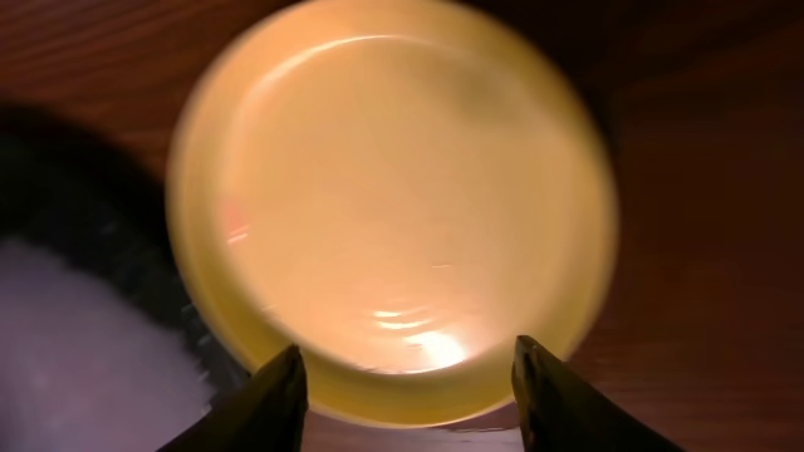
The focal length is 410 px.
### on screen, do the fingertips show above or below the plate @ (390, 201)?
below

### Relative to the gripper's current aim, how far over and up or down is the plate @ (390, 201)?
left 0.4 centimetres and up 0.3 centimetres

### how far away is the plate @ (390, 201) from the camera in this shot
~18.6 centimetres

